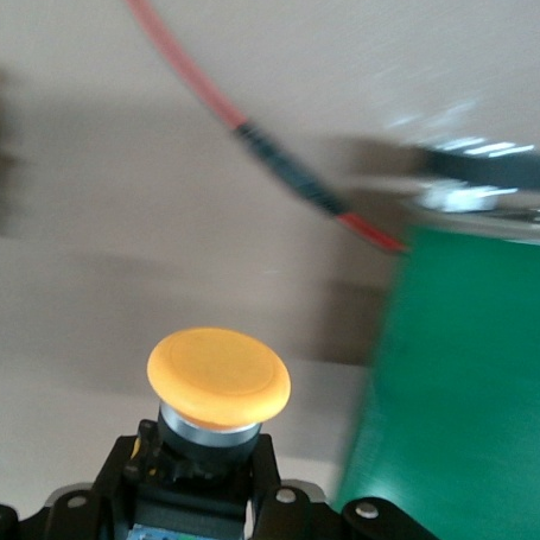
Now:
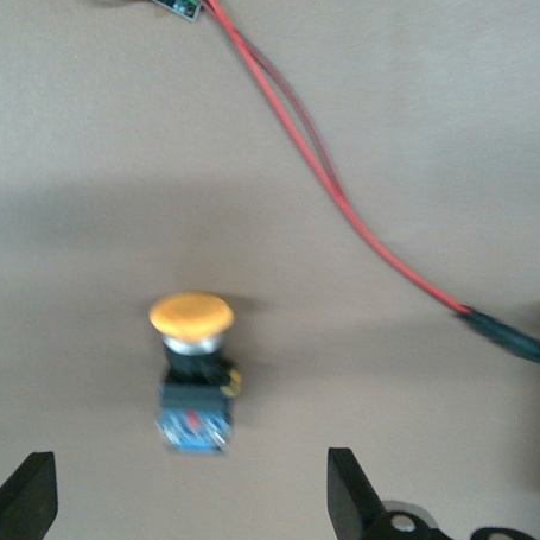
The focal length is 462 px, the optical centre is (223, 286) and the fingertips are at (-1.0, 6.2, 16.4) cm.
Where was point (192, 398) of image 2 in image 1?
out of view
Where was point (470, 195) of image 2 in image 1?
out of view
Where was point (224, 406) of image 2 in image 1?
out of view
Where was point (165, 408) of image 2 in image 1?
out of view
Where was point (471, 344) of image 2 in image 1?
[245, 172]
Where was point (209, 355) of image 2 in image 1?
out of view
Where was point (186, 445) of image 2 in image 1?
out of view
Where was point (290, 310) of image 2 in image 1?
[44, 87]
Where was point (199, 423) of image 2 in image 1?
out of view
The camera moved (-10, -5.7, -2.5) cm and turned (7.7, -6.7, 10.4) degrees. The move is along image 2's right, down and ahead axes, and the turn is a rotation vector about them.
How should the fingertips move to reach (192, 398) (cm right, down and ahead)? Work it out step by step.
In image 1: out of view, so can't triangulate
Depth ~ 22.8 cm
Right of the camera = (x - centre x) * depth / focal length = (192 - 223) * 22.8 / 462 = -1.5 cm
Down from the camera = (y - centre y) * depth / focal length = (398 - 286) * 22.8 / 462 = 5.5 cm
From the fingertips = (right, down, depth) - fingertips = (-1.5, 5.5, 22.8) - (-1.0, 6.2, 16.4) = (-0.5, -0.7, 6.4) cm
Between the fingers? no
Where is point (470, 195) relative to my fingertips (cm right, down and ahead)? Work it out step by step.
In image 1: out of view, so can't triangulate
Depth ~ 21.3 cm
Right of the camera ~ 11.5 cm
Down from the camera ~ -4.3 cm
From the fingertips = (right, down, depth) - fingertips = (11.5, -4.3, 21.3) - (-1.0, 6.2, 16.4) = (12.5, -10.5, 4.9) cm
Between the fingers? no
